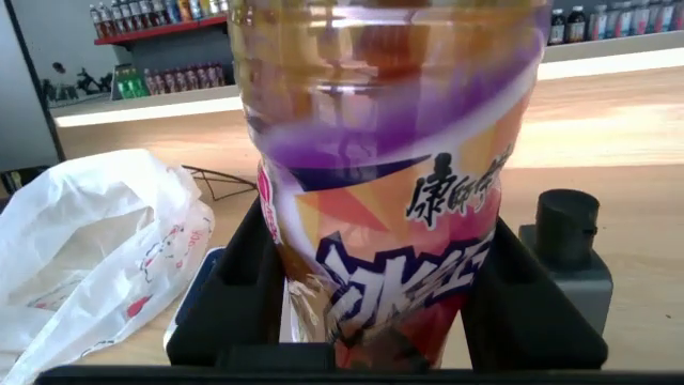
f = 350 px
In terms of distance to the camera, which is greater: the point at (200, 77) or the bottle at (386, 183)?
point at (200, 77)
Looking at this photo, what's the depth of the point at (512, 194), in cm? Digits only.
48.0
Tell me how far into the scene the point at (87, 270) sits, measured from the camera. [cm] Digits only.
47.1
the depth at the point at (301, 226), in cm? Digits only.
7.4
